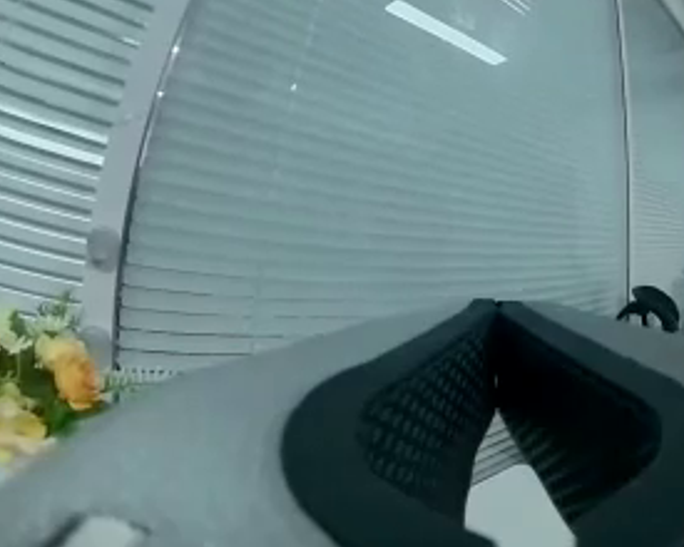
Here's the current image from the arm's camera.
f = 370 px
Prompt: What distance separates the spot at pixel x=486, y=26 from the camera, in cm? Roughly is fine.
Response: 56 cm

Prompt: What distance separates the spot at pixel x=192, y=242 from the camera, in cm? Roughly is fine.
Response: 44 cm

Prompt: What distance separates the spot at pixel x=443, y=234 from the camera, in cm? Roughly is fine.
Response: 58 cm

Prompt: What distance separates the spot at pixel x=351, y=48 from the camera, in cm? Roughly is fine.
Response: 47 cm

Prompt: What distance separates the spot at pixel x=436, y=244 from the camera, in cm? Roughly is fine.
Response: 58 cm

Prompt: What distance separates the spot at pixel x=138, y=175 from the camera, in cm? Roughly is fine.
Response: 40 cm

